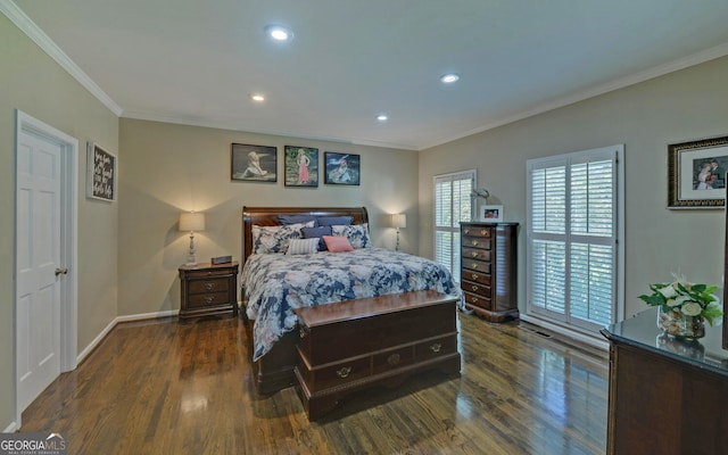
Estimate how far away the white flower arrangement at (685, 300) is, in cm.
116.2
